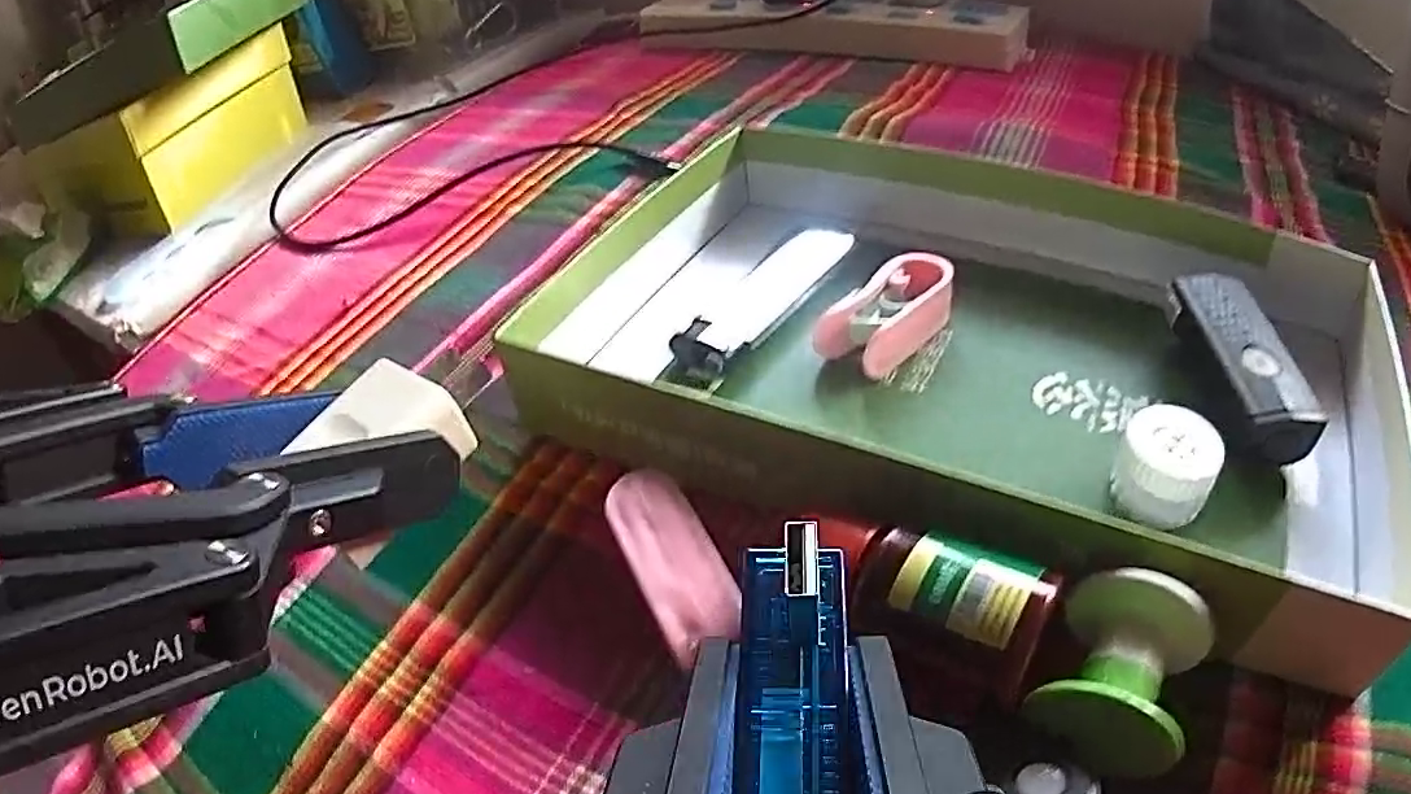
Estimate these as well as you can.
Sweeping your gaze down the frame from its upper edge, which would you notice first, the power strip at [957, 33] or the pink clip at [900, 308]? the power strip
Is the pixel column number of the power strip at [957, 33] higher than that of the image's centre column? yes
